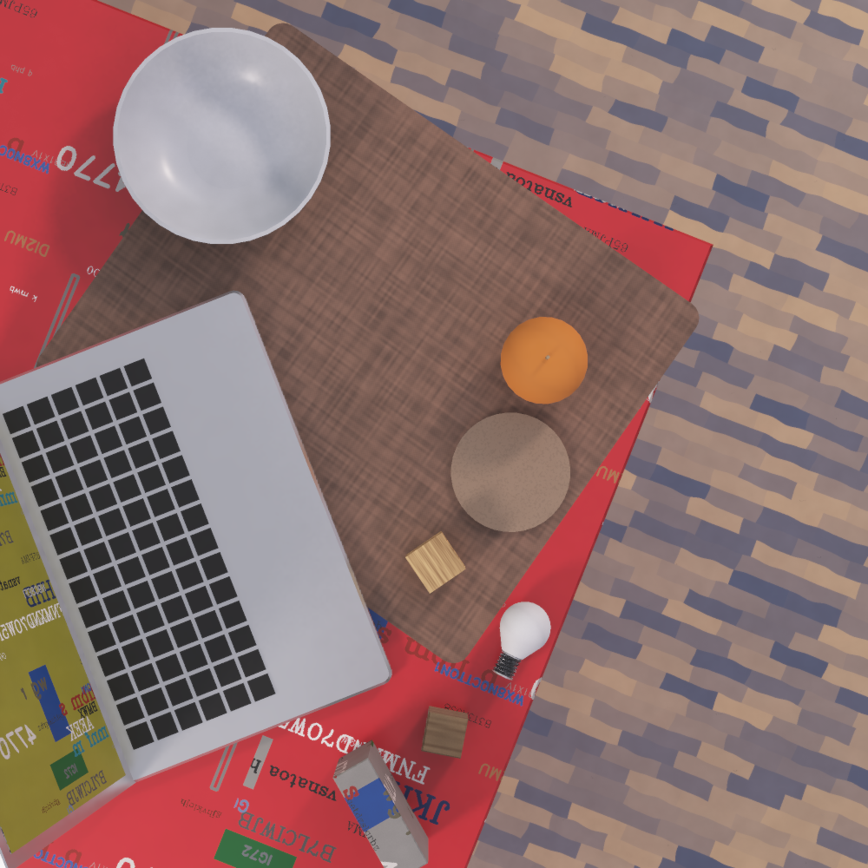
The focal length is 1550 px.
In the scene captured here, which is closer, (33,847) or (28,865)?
(33,847)

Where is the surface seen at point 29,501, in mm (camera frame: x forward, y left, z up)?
(1134, 295, -49)

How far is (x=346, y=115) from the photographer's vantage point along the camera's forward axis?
1.150 m

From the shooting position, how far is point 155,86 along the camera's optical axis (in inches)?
44.37

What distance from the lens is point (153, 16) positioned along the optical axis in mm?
2015

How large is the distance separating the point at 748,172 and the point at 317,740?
1.147 meters

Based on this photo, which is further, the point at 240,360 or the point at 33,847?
the point at 240,360

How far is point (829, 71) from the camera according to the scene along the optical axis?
2.014 m

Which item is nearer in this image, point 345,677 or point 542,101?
point 345,677

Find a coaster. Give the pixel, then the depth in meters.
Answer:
(510, 472), 1.142 meters

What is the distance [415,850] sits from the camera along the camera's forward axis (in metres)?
1.071

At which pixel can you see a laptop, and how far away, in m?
(160,568), 1.132 m

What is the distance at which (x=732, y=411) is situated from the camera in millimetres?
2007

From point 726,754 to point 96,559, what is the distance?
1115mm

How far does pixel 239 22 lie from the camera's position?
2015 millimetres

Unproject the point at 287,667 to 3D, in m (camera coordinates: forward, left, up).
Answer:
(1.132, 0.107, -0.170)

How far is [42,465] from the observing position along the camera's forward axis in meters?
1.133

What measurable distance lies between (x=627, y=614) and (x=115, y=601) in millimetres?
1001

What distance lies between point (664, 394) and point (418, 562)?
0.956 metres
